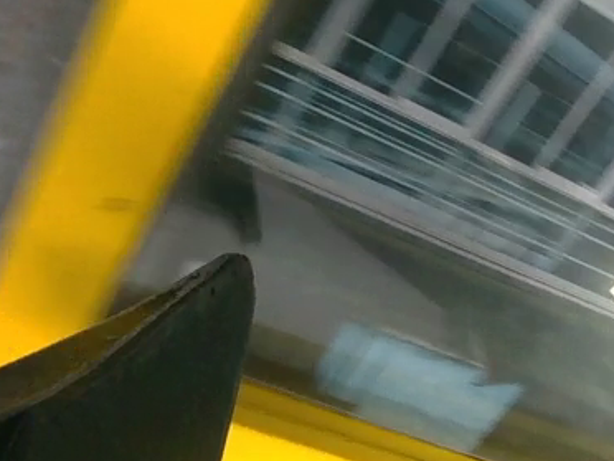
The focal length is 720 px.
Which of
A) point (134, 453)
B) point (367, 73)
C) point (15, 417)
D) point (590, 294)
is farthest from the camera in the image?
point (590, 294)

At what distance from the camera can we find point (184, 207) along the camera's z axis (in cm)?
16.1

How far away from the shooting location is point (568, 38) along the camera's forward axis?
13.8 centimetres

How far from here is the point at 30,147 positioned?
0.159m

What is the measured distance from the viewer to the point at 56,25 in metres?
0.144

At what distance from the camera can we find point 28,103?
0.154m

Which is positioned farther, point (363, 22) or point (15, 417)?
point (363, 22)

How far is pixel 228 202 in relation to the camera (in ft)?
0.527

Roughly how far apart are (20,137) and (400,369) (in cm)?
10.0

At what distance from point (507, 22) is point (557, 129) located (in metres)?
0.028

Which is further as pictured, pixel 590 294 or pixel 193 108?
pixel 590 294

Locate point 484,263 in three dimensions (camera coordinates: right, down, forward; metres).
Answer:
(0.043, 0.008, 0.168)

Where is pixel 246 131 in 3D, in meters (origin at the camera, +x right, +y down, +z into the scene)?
(-0.012, -0.021, 0.153)

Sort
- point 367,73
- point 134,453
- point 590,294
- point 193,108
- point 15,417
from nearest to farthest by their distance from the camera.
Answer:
point 15,417, point 134,453, point 193,108, point 367,73, point 590,294

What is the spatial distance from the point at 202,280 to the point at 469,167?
0.208ft

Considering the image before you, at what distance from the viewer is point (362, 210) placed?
0.530ft

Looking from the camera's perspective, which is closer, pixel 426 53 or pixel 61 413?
pixel 61 413

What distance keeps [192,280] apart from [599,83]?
3.61 inches

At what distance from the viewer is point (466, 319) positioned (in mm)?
176

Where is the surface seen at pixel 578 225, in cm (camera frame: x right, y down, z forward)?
(6.4, -0.1, 16.2)

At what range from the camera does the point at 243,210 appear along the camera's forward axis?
16.2 cm

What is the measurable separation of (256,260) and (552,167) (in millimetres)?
70

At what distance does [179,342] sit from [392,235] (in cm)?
6.4
